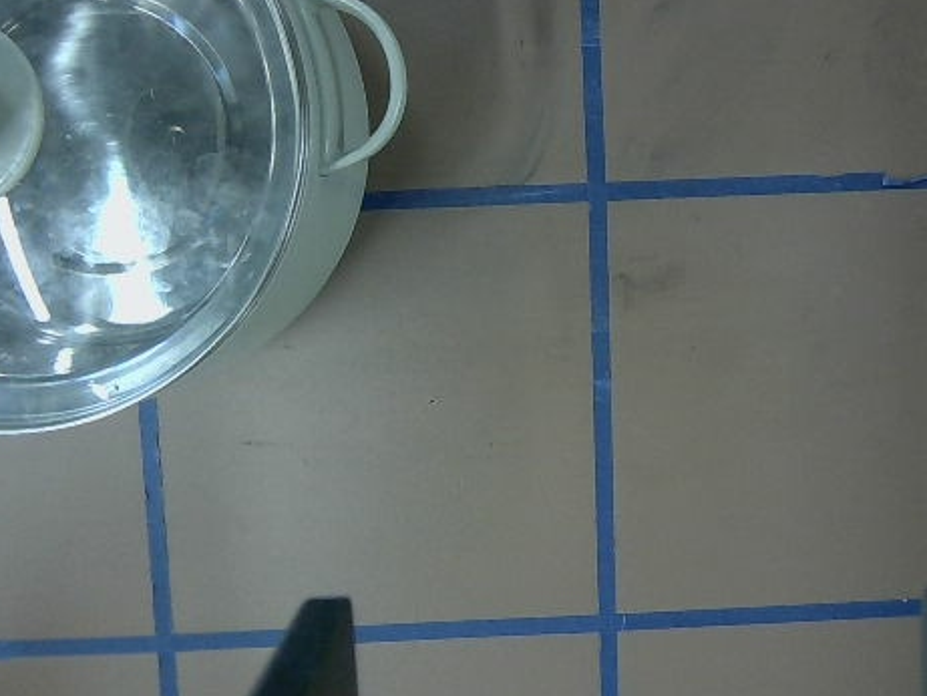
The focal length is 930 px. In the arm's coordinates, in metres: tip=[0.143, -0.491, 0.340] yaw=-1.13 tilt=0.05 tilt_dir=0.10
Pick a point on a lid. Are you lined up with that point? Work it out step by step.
Lid: pixel (107, 123)
Going straight down, the gripper lands at: (576, 348)
Offset right in the picture ≈ -0.190 m
Offset up in the picture ≈ 0.110 m
Picture right, in the arm's axes = (cos(yaw), sin(yaw)) = (cos(-1.13), sin(-1.13)) = (0.427, -0.904)
Picture up, in the arm's axes = (-sin(yaw), cos(yaw)) = (0.904, 0.427)
Move = offset right · picture right + offset up · picture up = -0.190 · (0.427, -0.904) + 0.110 · (0.904, 0.427) = (0.018, 0.219) m
New position = tip + move = (0.143, -0.491) + (0.018, 0.219) = (0.161, -0.272) m
Distance to move = √(0.018² + 0.219²) = 0.220 m
Lined up (within 0.02 m)? 0.220 ≥ 0.02, so no
